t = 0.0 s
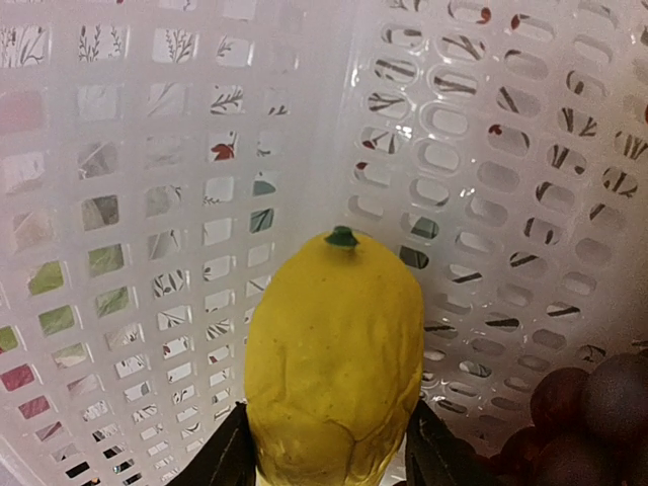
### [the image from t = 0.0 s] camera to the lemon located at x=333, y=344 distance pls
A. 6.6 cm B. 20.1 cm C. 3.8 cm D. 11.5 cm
A

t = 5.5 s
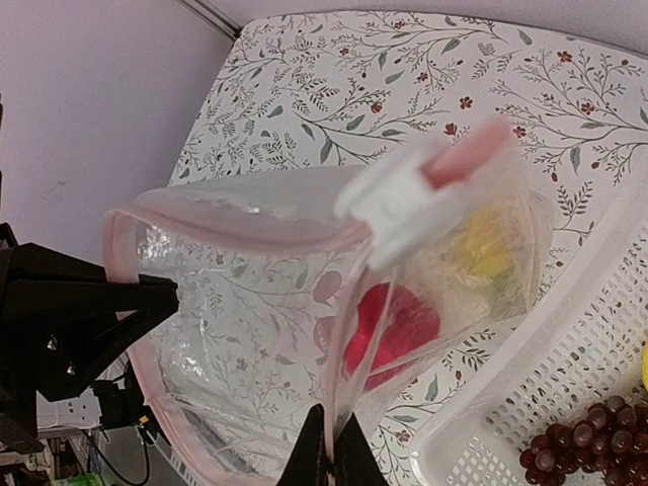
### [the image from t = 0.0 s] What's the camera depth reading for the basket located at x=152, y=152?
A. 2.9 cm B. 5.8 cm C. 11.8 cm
B

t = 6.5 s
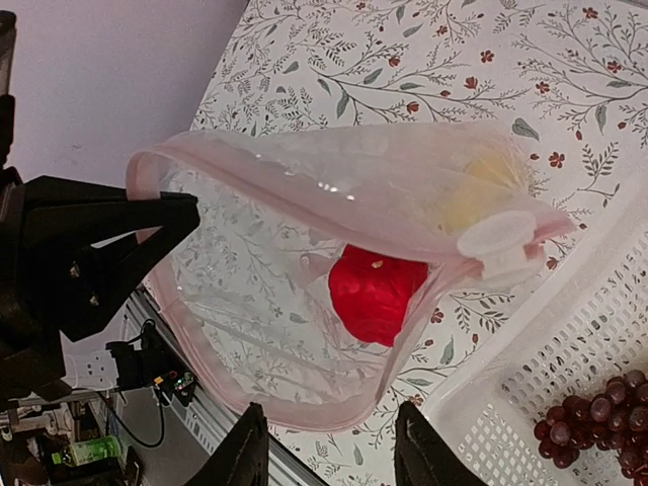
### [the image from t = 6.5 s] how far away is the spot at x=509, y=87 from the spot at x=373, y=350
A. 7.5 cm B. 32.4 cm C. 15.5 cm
B

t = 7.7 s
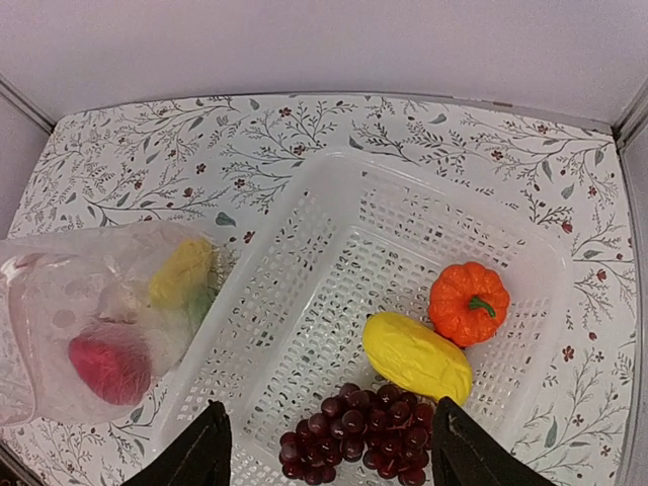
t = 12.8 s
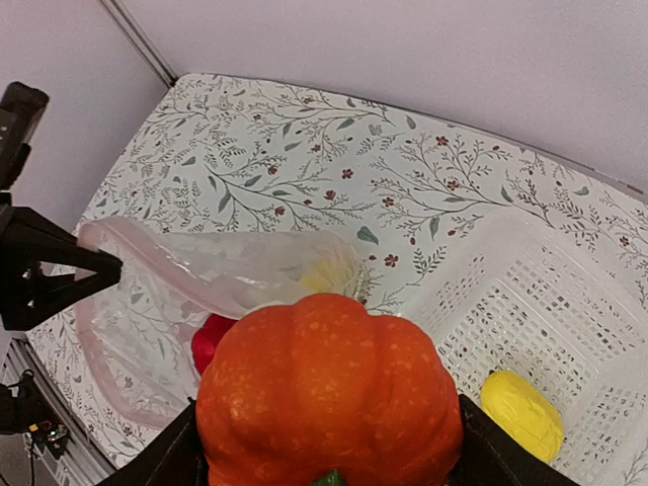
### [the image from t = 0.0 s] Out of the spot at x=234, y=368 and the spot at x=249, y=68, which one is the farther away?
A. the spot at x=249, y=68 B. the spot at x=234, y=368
B

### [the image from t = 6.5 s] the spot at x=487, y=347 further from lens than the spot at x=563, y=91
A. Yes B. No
B

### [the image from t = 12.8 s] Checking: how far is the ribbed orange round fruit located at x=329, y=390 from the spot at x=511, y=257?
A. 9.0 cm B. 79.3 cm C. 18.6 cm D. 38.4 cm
D

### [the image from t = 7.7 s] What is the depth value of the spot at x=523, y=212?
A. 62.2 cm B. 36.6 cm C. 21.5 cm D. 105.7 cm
B

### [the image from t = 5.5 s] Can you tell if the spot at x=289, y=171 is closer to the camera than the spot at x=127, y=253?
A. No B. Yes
A

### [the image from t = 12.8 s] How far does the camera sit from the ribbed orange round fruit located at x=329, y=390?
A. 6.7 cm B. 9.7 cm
A

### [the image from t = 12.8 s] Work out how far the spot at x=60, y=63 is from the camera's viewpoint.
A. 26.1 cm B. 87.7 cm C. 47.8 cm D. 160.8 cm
C

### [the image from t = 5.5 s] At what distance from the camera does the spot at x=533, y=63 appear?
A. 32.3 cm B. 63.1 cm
A

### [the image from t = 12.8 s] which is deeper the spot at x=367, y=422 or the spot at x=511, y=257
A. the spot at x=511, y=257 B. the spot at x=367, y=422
A

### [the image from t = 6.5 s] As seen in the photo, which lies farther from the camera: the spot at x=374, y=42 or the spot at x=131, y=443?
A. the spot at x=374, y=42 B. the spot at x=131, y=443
B

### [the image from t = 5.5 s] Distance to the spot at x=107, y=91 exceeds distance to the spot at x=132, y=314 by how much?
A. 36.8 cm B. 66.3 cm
A

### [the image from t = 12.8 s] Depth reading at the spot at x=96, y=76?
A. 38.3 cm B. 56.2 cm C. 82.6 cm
B

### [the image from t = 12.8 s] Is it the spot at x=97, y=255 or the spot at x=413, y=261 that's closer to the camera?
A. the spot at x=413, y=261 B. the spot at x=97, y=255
B

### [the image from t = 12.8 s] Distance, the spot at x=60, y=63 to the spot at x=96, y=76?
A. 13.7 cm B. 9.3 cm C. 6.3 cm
B

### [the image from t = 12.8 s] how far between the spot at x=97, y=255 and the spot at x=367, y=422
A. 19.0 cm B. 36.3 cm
A

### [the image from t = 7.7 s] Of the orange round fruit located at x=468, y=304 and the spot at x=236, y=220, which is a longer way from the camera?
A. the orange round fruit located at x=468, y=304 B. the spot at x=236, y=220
B

